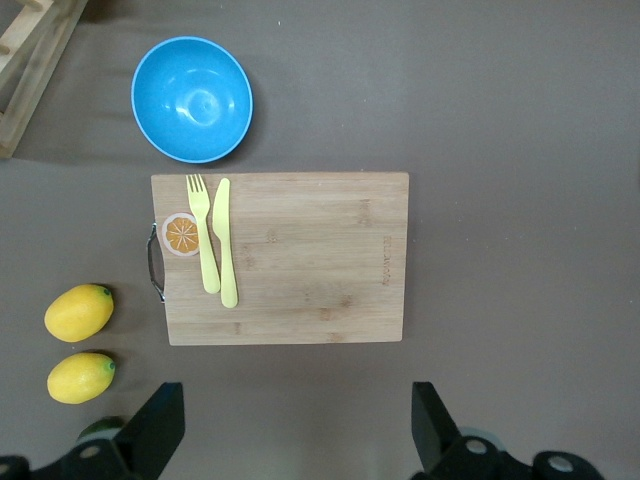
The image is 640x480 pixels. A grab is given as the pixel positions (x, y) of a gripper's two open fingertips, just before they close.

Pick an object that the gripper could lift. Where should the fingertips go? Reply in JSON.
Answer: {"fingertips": [[63, 285], [106, 334]]}

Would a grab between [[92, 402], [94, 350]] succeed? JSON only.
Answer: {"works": true}

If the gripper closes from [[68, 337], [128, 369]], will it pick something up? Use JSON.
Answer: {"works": false, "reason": "slips"}

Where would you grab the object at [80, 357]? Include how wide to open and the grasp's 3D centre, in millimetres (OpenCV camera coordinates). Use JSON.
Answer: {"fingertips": [[59, 353], [110, 395]], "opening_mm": 88, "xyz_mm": [-325, 178, 525]}

